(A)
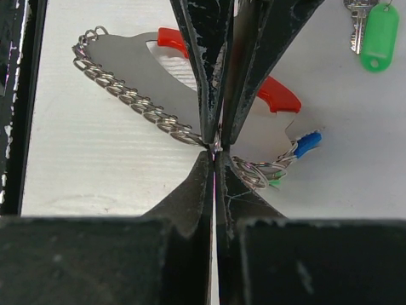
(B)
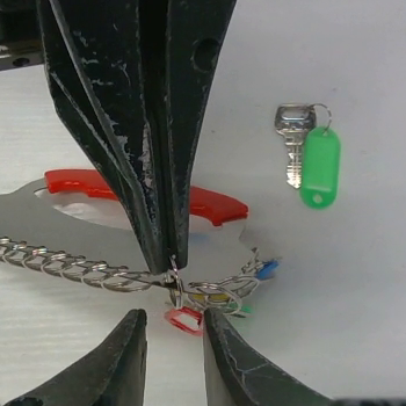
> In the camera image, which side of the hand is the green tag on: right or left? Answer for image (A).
right
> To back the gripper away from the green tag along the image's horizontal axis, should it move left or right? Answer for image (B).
left
